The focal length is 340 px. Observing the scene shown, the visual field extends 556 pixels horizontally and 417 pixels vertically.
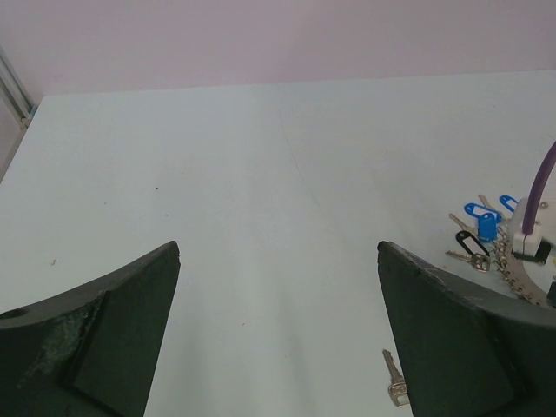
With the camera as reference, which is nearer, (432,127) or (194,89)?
(432,127)

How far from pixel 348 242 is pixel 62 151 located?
0.451 meters

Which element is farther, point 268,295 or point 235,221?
point 235,221

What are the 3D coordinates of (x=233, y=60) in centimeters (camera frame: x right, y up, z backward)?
(-8.7, 27.5, -61.7)

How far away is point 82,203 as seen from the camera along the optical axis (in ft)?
1.496

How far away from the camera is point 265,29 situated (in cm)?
58.4

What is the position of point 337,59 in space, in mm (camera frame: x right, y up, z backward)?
(109, 292, -650)

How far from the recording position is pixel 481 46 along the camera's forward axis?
2.243ft

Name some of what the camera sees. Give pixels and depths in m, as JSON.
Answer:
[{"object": "loose key", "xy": [395, 388], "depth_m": 0.327}]

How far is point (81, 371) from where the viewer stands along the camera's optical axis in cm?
7.6

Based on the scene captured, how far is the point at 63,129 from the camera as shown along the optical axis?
55.1cm

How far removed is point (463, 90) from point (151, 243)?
66.0cm

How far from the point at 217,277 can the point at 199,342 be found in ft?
0.251

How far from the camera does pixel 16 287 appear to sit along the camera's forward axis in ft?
1.232

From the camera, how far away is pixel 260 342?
35.2cm

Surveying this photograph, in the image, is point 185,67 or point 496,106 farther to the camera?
point 496,106

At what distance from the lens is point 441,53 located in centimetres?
67.9

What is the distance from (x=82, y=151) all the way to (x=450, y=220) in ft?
1.823
